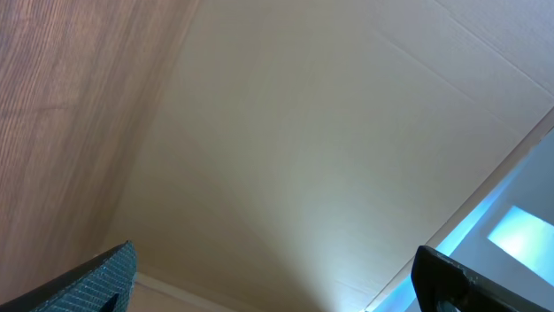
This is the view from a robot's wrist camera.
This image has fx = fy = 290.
The scene depth at the spot at (61, 134) is twelve inches.
From the lens, the spot at (418, 235) is about twenty-nine inches away.
Between the spot at (27, 34) and the spot at (33, 159), the one that comes first in depth is the spot at (27, 34).
Comparing the spot at (48, 103) and the spot at (238, 149), the more distant object is the spot at (238, 149).
From the lens, the spot at (371, 199) is about twenty-seven inches away.
Between the spot at (48, 103) and the spot at (371, 199), the distance is twenty-five inches.
Measured point to point, the spot at (238, 149) and the spot at (27, 34) are seventeen inches apart.
